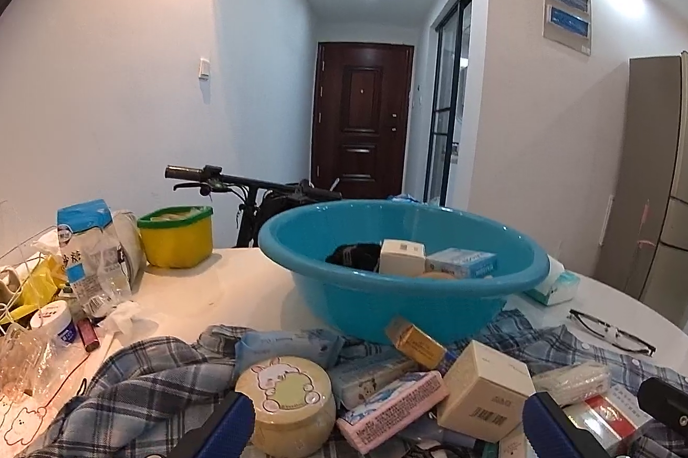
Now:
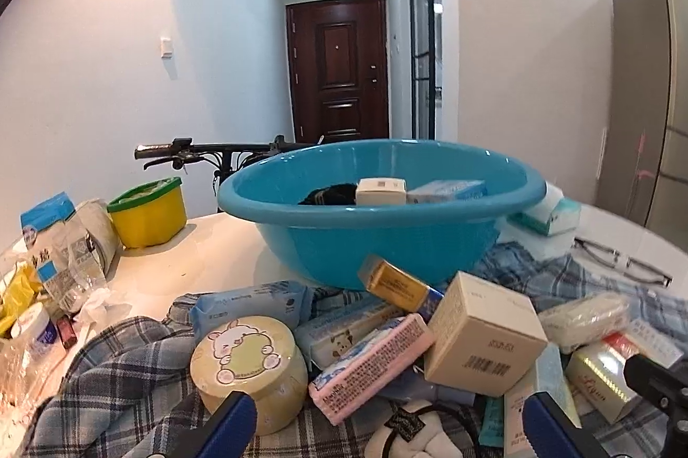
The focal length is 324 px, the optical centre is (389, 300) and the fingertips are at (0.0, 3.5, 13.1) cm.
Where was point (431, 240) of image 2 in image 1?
[449, 309]
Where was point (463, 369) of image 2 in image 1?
[469, 418]
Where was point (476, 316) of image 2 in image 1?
[485, 377]
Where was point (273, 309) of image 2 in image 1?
[308, 352]
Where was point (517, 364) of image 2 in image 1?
[512, 417]
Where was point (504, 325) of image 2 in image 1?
[505, 385]
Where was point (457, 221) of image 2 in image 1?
[472, 296]
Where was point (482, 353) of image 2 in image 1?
[486, 406]
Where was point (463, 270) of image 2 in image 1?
[475, 338]
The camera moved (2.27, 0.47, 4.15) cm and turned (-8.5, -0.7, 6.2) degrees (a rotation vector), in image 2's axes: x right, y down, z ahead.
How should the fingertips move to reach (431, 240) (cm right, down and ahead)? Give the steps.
Match in image 1: (449, 309)
Lens distortion: small
Corrected for the turn = (449, 309) rotated by (8.5, 0.7, -6.2) degrees = (452, 254)
Parallax in x = 452 − 431 = 21 px
Pixels from centre = 452 − 389 = 63 px
Depth = (focal length × move right − pixels from centre × move ahead) ÷ parallax = (324 × 2.27 − 63 × 4.15) ÷ 21 = (735.48 − 261.45) ÷ 21 = 474.03 ÷ 21 = 22.6 cm
Right of the camera = (x − centre x) × depth ÷ focal length = (431 − 389) × 22.6 ÷ 324 = 2.9 cm
Down from the camera = (y − centre y) × depth ÷ focal length = (240 − 300) × 22.6 ÷ 324 = -4.2 cm
From the fingertips = (right, down, depth) − fingertips = (2.9, -4.2, 22.6) − (0.0, 3.5, 13.1) = (2.9, -7.7, 9.5) cm
Between the fingers? no
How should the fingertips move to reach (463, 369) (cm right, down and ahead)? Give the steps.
Match in image 1: (469, 418)
Lens distortion: too large to triangulate
Depth ≈ 16.5 cm
Right of the camera ≈ 3.9 cm
Down from the camera ≈ 3.7 cm
From the fingertips = (right, down, depth) − fingertips = (3.9, 3.7, 16.5) − (0.0, 3.5, 13.1) = (3.9, 0.2, 3.4) cm
Between the fingers? no
